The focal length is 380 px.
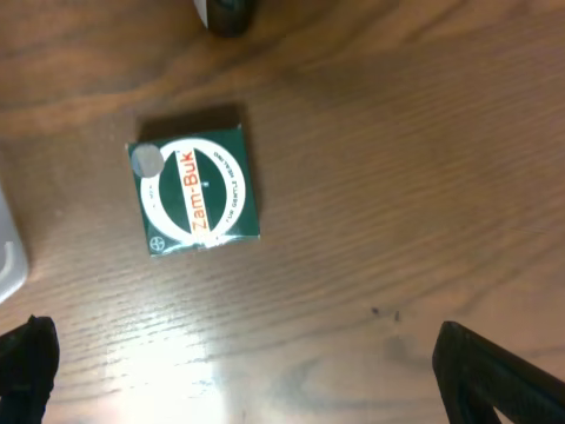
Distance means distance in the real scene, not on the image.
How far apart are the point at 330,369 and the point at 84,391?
0.531ft

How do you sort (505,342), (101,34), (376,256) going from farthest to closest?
(505,342) > (376,256) > (101,34)

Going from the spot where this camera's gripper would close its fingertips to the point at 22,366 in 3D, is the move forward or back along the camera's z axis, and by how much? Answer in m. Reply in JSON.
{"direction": "back", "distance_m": 0.018}

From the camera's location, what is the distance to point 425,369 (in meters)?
0.27

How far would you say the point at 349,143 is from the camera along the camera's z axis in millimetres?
239

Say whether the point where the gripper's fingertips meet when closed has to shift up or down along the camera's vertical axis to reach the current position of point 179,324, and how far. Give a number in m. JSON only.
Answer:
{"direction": "down", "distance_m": 0.037}

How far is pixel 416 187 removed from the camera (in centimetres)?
25.0

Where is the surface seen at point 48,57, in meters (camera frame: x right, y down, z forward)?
(-0.132, -0.088, 0.203)

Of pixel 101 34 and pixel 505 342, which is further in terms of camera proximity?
pixel 505 342

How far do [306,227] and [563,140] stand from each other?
17.5 centimetres

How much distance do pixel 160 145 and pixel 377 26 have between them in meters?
0.15

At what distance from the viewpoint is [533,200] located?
264mm

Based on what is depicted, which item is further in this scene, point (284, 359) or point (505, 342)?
point (505, 342)

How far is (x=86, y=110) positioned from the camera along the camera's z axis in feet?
0.69

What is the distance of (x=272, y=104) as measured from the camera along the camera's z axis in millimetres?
228

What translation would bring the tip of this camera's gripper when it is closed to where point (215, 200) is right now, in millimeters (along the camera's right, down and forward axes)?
(-27, -41, 110)

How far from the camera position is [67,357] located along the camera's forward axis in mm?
230

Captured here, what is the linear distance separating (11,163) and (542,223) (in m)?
0.34

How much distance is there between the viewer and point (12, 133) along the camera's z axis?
0.676 feet

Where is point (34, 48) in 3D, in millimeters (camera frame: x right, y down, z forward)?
(-140, -92, 201)

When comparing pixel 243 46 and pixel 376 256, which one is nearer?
pixel 243 46

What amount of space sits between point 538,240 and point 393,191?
107mm

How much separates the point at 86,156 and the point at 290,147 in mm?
121

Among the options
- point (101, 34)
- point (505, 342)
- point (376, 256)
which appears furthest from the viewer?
point (505, 342)

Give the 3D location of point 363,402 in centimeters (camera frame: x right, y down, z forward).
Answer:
(5.5, 13.0, 26.8)

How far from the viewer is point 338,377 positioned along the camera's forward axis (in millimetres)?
262

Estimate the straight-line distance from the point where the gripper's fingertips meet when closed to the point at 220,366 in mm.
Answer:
170
